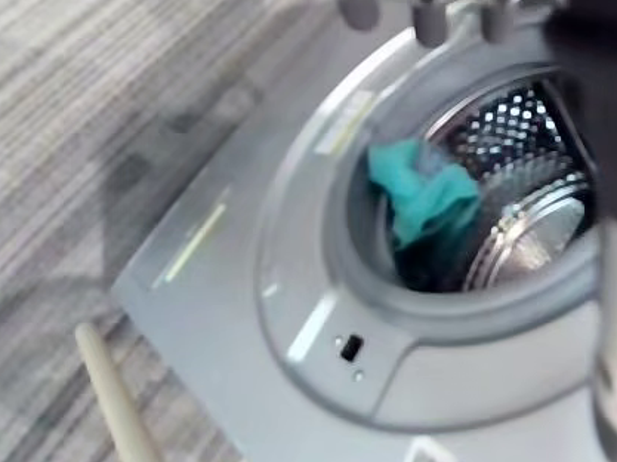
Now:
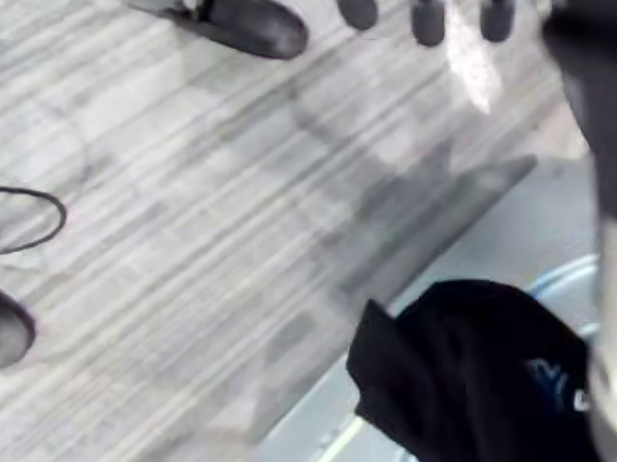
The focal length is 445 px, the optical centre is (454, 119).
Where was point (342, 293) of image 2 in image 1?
[176, 134]
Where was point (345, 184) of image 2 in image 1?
[152, 19]
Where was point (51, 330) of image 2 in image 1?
out of view
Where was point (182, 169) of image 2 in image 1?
out of view
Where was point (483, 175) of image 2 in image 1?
[300, 14]
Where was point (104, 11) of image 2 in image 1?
out of view
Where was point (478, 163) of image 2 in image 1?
[293, 3]
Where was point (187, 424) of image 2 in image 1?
[24, 277]
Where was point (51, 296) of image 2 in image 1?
out of view
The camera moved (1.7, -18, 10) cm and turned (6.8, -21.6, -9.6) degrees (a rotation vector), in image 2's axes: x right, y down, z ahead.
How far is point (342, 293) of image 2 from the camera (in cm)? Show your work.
Same point in image 1: (176, 134)
Lens distortion: small
Corrected for the turn = (176, 134) rotated by (-6.8, 21.6, 9.6) degrees = (368, 154)
Shift in y = 154 - 293 = -139 px
Pixels from centre = 154 - 119 = 35 px
Depth = (focal length * move down - pixels from centre * move ahead) / shift = (445 * (-18) - 35 * 10) / (-139) = (-8010 - 350) / (-139) = -8360 / (-139) = 60.1 cm
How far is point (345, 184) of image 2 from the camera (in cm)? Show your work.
Same point in image 1: (152, 19)
Lens distortion: small
Corrected for the turn = (152, 19) rotated by (-6.8, 21.6, 9.6) degrees = (370, 56)
Shift in y = 56 - 184 = -128 px
Pixels from centre = 56 - 119 = -63 px
Depth = (focal length * move down - pixels from centre * move ahead) / shift = (445 * (-18) - (-63) * 10) / (-128) = (-8010 - (-630)) / (-128) = -7380 / (-128) = 57.7 cm
